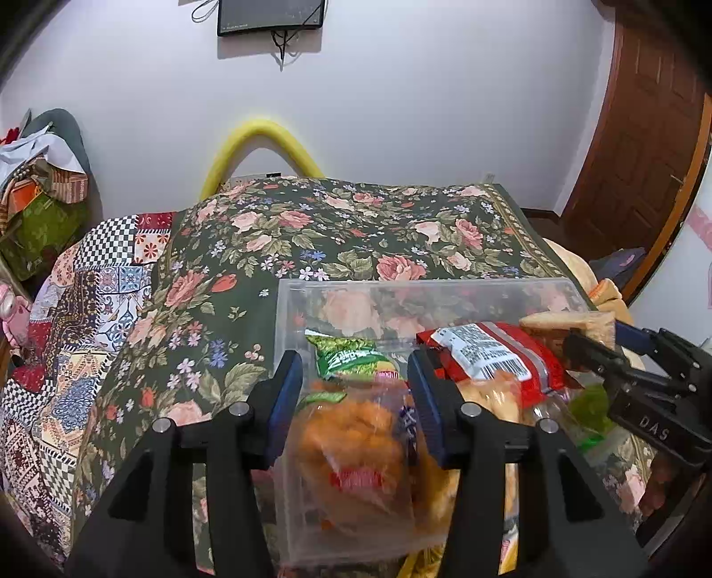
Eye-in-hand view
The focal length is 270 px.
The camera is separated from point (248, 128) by 915mm.
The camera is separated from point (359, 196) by 511mm.
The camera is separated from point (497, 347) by 161mm.
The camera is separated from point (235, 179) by 1080mm.
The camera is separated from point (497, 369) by 142mm.
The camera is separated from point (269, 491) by 134mm.
